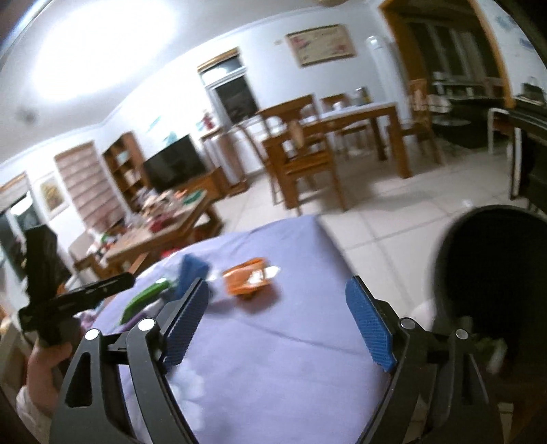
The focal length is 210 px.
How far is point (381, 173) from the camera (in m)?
2.05
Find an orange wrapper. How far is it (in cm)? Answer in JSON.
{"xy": [248, 275], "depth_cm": 28.3}
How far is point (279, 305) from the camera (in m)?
0.23
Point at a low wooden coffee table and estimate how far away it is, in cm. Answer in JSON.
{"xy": [161, 229], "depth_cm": 174.8}
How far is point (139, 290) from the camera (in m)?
0.38
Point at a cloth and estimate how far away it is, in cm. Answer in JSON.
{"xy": [274, 359], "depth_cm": 17.5}
